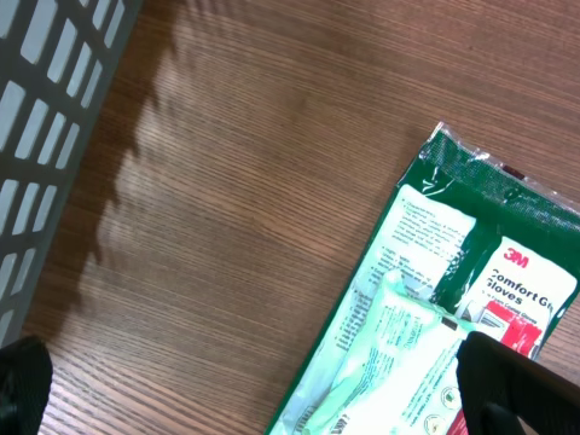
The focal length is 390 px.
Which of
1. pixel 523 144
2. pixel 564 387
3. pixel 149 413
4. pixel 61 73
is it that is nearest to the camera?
pixel 564 387

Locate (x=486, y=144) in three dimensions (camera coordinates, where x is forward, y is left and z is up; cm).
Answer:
(28.2, -13.4, 5.0)

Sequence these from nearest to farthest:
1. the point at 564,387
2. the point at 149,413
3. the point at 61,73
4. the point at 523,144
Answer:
the point at 564,387 < the point at 61,73 < the point at 149,413 < the point at 523,144

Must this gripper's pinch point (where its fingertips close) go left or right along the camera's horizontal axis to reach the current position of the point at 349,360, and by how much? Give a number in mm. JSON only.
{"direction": "right", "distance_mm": 46}

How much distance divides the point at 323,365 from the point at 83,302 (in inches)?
6.51

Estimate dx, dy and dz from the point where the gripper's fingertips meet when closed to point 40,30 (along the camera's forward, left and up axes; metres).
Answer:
(0.046, 0.085, 0.105)

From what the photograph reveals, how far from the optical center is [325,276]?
26.9 cm

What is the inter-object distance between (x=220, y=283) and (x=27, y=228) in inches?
4.74

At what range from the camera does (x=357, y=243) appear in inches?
10.68

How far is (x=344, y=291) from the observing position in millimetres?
264

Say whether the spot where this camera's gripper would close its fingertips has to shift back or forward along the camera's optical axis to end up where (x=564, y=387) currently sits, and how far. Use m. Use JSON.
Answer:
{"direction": "back", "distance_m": 0.023}

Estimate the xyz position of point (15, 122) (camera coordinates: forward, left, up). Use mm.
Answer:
(145, 109, 38)

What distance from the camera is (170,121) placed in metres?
0.261

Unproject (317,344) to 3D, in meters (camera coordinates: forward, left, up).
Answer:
(0.263, -0.018, -0.085)

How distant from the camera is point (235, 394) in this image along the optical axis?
0.261 meters

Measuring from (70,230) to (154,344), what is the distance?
9.6 cm

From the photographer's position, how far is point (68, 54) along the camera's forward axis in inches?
6.61

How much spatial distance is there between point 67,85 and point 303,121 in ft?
0.485

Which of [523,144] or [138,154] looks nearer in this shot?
[138,154]

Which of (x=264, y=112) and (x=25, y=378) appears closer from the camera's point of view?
(x=25, y=378)

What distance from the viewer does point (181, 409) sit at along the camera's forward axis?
25.8cm

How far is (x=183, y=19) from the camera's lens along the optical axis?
0.866ft

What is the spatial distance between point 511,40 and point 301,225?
0.642 feet

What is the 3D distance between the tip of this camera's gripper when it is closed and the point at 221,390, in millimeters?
189

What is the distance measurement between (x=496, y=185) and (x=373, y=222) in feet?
0.273

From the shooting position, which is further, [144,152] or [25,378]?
[144,152]

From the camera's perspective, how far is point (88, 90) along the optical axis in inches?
8.06
